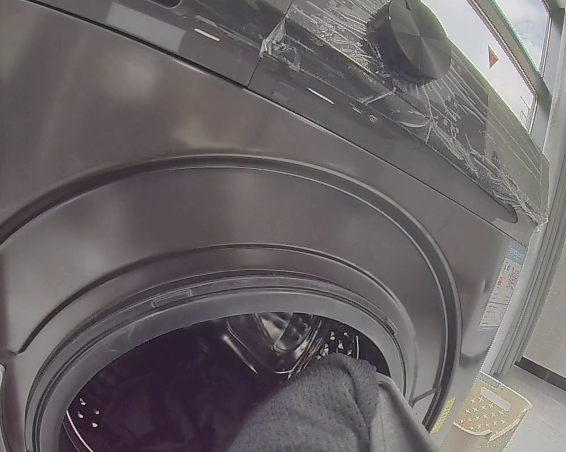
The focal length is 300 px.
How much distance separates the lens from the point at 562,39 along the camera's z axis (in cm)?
127.5

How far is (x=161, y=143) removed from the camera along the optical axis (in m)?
0.136

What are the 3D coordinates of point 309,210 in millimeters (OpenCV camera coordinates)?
(15, -9, 178)

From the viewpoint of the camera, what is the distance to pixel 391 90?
0.528 feet

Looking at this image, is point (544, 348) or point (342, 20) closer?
point (342, 20)

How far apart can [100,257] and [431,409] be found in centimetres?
36.1

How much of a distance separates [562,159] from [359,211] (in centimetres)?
208.0

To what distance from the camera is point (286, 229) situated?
0.177m

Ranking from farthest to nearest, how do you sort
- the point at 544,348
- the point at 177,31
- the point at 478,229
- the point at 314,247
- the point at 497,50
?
1. the point at 544,348
2. the point at 497,50
3. the point at 478,229
4. the point at 314,247
5. the point at 177,31

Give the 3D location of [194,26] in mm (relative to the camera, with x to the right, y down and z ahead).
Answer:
(-45, -91, 123)

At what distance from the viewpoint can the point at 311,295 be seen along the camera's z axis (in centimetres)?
18.6

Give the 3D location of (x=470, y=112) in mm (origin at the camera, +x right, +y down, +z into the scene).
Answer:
(145, -92, 196)

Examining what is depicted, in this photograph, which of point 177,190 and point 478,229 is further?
point 478,229

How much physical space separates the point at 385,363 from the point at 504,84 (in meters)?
1.909

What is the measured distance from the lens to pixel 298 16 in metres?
0.131

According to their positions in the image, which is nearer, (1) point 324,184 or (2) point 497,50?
(1) point 324,184

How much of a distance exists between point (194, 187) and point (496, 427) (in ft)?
3.339

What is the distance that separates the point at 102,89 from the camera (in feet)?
0.394

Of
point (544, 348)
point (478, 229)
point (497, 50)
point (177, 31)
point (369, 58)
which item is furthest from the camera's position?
point (544, 348)

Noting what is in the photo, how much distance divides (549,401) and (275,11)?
2283 millimetres

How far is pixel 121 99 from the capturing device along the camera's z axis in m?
0.124

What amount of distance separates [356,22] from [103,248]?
0.181 m

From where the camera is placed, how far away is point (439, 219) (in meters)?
0.211
